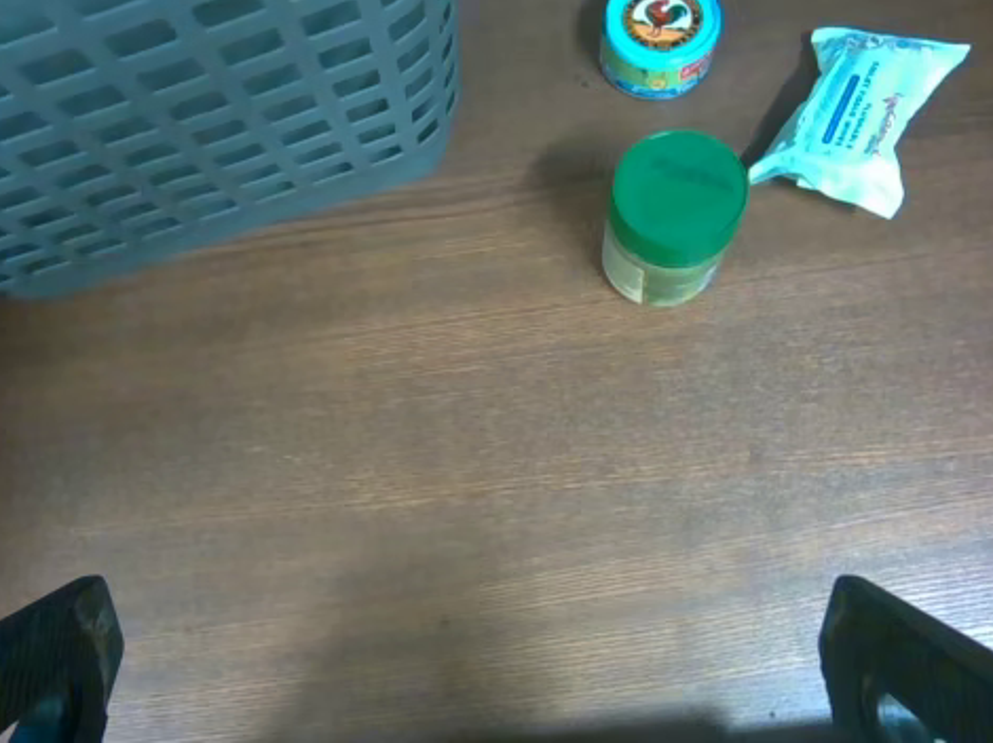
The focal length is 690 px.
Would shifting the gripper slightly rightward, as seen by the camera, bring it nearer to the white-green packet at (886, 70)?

yes

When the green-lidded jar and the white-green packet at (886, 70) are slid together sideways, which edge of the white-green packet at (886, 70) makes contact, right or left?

left

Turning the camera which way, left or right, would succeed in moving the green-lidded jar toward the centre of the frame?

right

